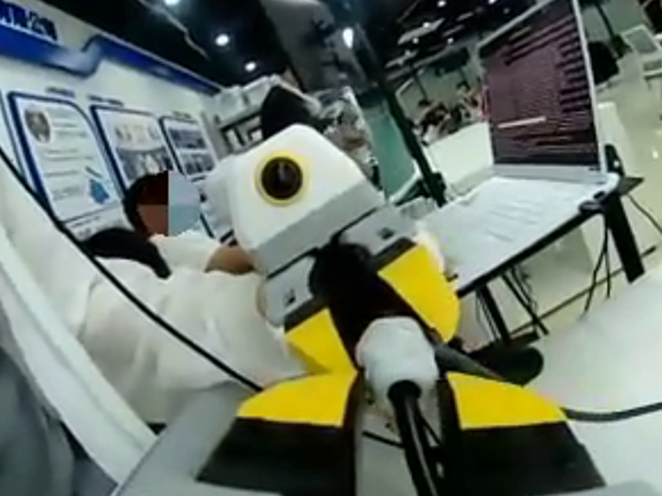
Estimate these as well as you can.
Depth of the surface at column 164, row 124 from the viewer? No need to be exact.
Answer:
In this image, the depth of the surface at column 164, row 124 is roughly 320cm.
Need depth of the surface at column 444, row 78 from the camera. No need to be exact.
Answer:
The surface at column 444, row 78 lies at roughly 401cm from the camera.
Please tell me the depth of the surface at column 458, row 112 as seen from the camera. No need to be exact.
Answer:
The camera sees the surface at column 458, row 112 at a depth of 400cm.
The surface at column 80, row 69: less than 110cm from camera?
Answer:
no
